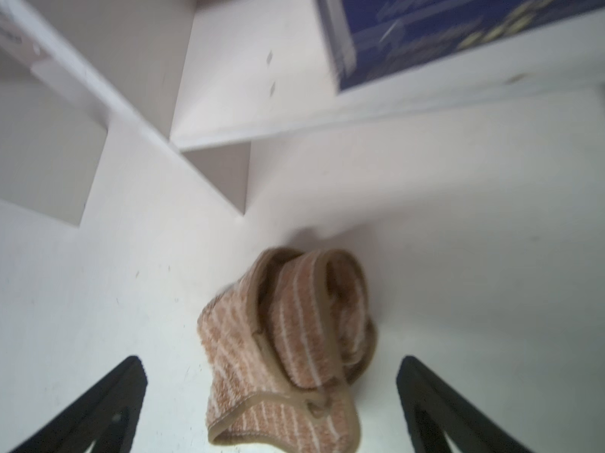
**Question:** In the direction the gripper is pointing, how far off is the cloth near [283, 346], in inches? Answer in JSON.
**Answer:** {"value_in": 2.2}

